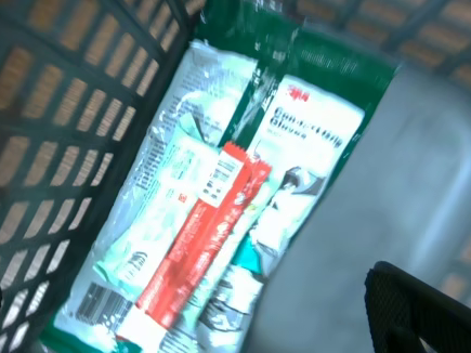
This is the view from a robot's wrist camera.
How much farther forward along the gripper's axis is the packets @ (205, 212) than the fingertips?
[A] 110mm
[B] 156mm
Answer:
A
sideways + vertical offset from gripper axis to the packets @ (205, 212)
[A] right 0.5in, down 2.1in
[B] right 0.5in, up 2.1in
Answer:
A
